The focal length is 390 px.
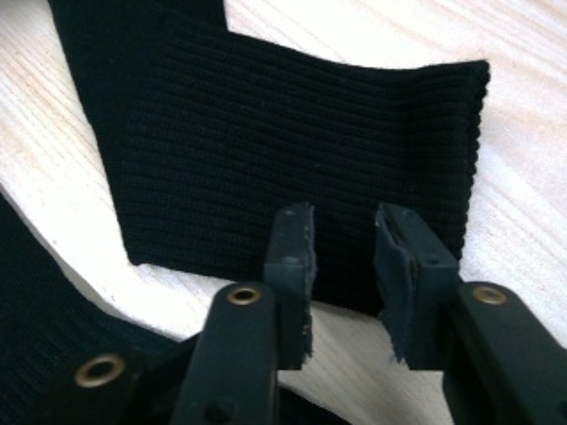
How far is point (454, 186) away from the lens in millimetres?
92

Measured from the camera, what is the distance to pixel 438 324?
0.232 feet

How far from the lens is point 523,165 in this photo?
11.6cm

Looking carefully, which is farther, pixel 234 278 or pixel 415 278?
pixel 234 278

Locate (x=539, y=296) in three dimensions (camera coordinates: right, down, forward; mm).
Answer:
(73, 24, 105)

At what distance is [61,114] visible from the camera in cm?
13.9

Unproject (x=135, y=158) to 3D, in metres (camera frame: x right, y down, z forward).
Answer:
(-0.038, -0.014, 0.101)

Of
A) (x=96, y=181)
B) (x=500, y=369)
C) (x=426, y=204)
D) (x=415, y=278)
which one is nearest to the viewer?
(x=500, y=369)

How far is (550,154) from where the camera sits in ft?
0.38

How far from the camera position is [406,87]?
0.331ft

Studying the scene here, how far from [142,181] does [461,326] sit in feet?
0.26

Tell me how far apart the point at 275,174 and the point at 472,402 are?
6.6cm

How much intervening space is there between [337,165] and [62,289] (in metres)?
0.09

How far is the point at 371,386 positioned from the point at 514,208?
2.68 inches

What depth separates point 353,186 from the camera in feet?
0.32

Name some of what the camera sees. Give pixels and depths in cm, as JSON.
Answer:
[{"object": "ribbed cuff", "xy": [289, 151], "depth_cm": 10.1}]

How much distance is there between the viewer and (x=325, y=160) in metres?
0.10

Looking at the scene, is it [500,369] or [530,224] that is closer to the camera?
[500,369]
